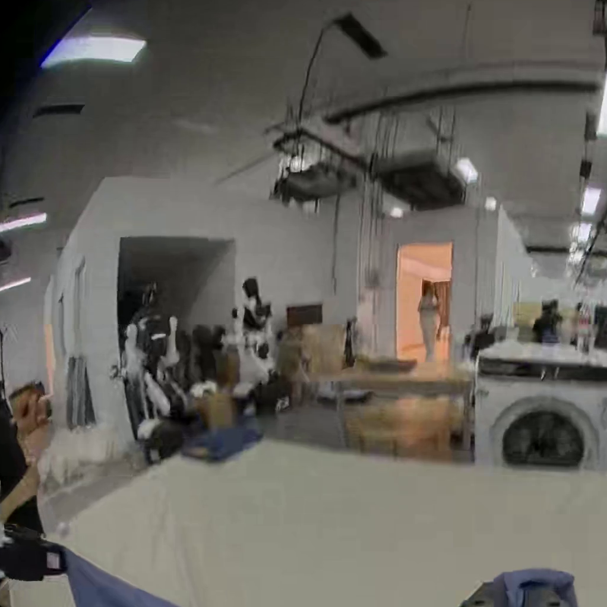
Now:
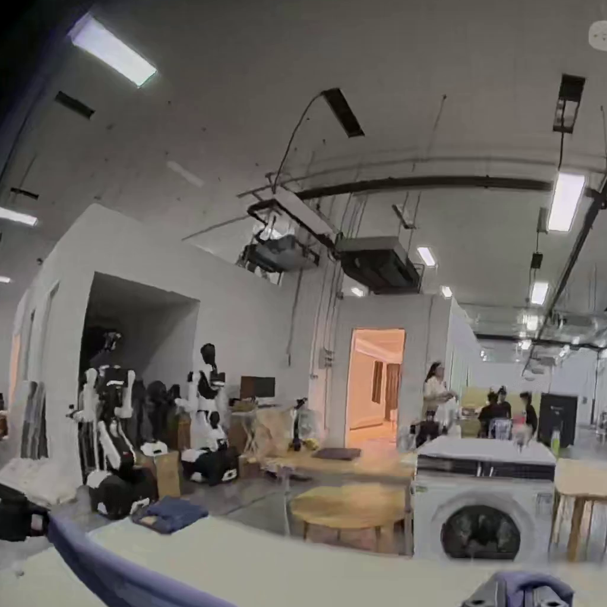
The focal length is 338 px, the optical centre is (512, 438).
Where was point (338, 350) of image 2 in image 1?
[385, 269]
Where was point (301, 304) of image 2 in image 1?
[341, 228]
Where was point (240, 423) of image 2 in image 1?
[289, 353]
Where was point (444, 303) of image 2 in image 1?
[491, 215]
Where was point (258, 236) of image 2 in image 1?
[288, 168]
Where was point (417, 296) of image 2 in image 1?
[463, 209]
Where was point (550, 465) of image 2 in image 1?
out of view
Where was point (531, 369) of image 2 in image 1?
[583, 282]
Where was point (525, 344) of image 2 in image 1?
[577, 256]
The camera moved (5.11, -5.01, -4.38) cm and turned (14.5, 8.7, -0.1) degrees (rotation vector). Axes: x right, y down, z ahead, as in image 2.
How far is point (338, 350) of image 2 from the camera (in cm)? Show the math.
Match in image 1: (385, 269)
Lens distortion: too large to triangulate
Depth ~ 592.5 cm
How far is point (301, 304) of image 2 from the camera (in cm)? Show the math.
Match in image 1: (341, 228)
Lens distortion: too large to triangulate
Depth ~ 514.7 cm
